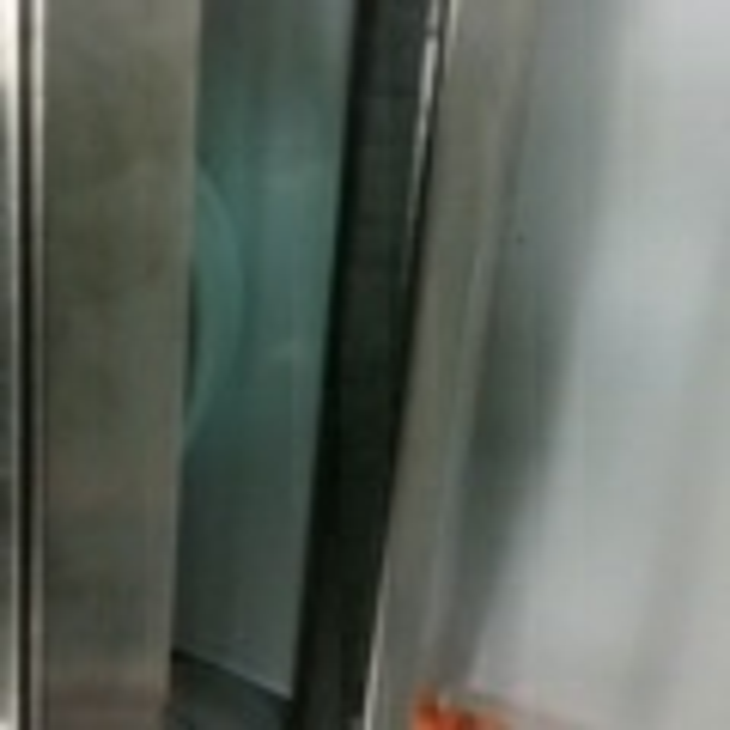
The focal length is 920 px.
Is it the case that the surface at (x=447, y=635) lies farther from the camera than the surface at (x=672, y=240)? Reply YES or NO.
YES.

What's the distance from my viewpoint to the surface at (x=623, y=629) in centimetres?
32 centimetres.

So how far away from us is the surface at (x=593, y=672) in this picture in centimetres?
32 centimetres.

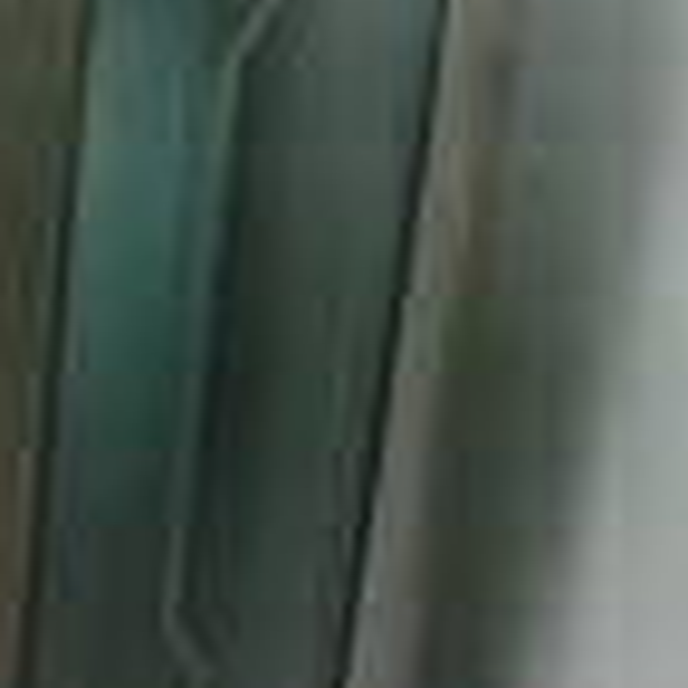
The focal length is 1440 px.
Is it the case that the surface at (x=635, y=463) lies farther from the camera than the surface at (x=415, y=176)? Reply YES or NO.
YES.

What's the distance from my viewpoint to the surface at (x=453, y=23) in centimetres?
23 centimetres.

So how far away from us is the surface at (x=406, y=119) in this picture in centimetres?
23 centimetres.

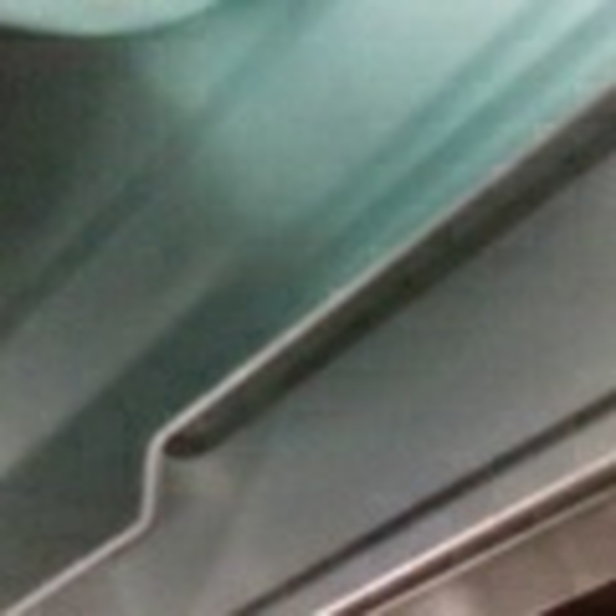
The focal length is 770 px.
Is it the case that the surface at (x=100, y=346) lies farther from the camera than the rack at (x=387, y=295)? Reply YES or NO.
NO.

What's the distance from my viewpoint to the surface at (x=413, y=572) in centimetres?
13 centimetres.

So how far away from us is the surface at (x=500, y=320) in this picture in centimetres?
13 centimetres.

